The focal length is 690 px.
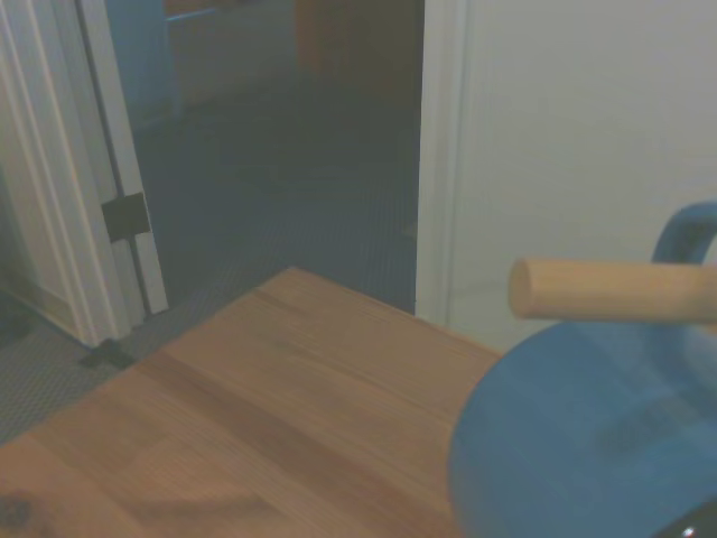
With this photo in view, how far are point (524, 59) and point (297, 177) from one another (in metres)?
2.17

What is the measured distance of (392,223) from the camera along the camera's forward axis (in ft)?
7.99

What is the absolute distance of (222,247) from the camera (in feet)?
7.62

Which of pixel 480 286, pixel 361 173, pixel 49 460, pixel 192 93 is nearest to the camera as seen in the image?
pixel 49 460

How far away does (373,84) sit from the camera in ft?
12.13

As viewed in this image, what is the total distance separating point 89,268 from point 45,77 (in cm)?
47.6

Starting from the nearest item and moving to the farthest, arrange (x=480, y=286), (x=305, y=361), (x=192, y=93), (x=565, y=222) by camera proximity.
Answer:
(x=305, y=361) < (x=565, y=222) < (x=480, y=286) < (x=192, y=93)

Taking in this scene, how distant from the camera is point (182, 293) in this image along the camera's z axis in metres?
2.08

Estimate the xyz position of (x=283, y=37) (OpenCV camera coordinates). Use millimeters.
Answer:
(-456, -1484, 4368)

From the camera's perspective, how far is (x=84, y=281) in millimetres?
1736

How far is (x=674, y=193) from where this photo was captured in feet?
2.06

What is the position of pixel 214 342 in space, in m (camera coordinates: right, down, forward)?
(-0.096, 0.048, 0.468)

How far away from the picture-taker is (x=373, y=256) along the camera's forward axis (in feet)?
7.36

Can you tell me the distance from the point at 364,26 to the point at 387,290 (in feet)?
6.66

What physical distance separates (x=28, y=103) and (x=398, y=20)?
2.30m

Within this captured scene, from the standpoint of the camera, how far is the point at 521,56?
2.245 feet

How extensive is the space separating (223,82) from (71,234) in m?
2.40

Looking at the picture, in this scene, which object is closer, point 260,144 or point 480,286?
point 480,286

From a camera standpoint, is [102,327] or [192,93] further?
[192,93]

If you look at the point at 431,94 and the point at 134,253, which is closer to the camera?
the point at 431,94

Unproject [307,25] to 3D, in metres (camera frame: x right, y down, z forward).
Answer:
(-0.277, -1.405, 3.930)

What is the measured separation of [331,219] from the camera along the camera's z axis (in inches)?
97.79

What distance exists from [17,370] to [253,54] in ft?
9.22
